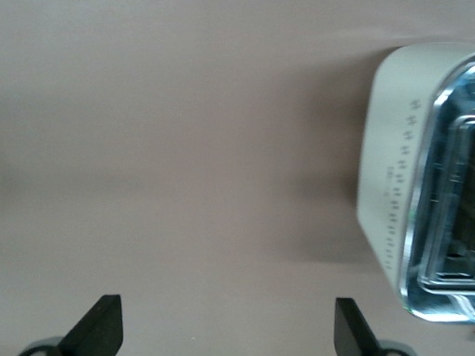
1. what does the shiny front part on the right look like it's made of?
it looks like polished metal or a glossy, chrome-like plastic.
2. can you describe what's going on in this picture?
a pale, boxy object with a shiny front sits at the right edge of a plain greyish surface, partly cut off by the frame. two dark gripper fingers poke in from the bottom, and the rest of the surface is mostly empty.
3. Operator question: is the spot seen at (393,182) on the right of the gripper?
Yes.
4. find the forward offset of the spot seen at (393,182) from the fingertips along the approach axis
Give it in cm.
17.9 cm.
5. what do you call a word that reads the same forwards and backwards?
it's called a palindrome.
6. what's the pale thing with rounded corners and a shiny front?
it looks like some kind of small appliance or device, but only part of it is in view so i can't say exactly which.
